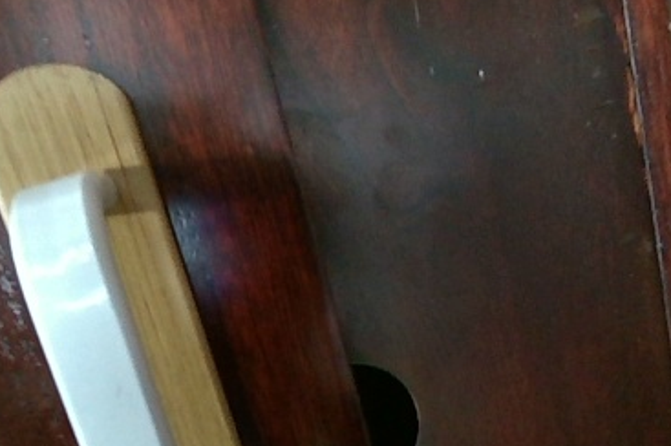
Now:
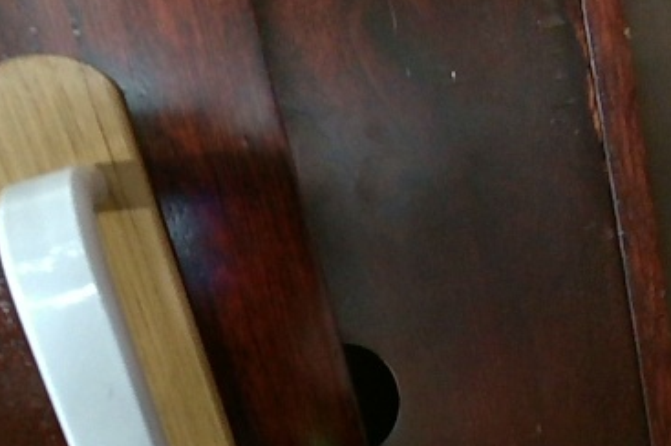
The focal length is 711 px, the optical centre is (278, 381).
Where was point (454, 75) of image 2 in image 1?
[482, 74]
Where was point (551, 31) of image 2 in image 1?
[588, 25]
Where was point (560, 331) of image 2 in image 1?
[592, 351]
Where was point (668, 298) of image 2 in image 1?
out of view
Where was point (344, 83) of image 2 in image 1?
[362, 82]
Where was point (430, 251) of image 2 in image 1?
[453, 264]
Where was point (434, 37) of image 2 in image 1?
[460, 32]
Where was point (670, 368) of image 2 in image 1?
out of view
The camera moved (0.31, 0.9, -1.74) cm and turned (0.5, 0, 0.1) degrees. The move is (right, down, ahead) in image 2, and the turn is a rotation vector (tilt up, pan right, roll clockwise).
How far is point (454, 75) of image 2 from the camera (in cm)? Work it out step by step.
Match in image 1: (482, 74)
Lens distortion: small
Without the rotation = (482, 74) rotated by (-0.5, 0, -0.1) degrees = (481, 81)
Shift in x = 481 - 454 = 27 px
Pixels from centre = 481 - 278 = 203 px
Depth = (focal length × move right - pixels from centre × move ahead) / shift = (711 × 0.31 - 203 × (-1.74)) / 27 = (220.41 - (-353.22)) / 27 = 573.63 / 27 = 21.2 cm
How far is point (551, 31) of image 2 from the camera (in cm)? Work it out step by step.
Match in image 1: (588, 25)
Lens distortion: small
Without the rotation = (588, 25) rotated by (-0.5, 0, -0.1) degrees = (586, 32)
Shift in x = 586 - 551 = 35 px
Pixels from centre = 586 - 278 = 308 px
Depth = (focal length × move right - pixels from centre × move ahead) / shift = (711 × 0.31 - 308 × (-1.74)) / 35 = (220.41 - (-535.92)) / 35 = 756.33 / 35 = 21.6 cm
